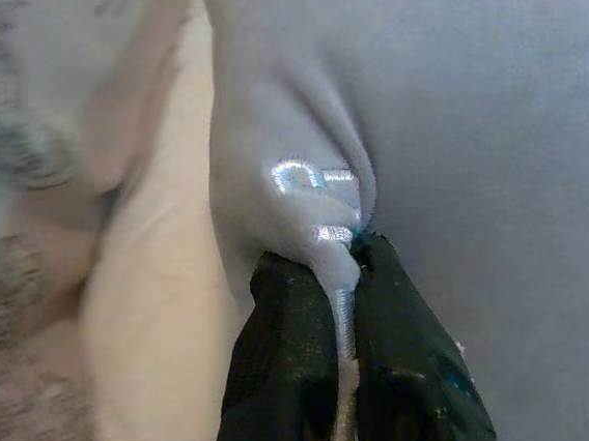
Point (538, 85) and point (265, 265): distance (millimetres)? Estimated: 84 millimetres.
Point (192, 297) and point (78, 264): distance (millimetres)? Estimated: 103 millimetres.
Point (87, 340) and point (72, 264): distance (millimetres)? Estimated: 63 millimetres.
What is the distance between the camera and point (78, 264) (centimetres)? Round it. Close to 36 centimetres.
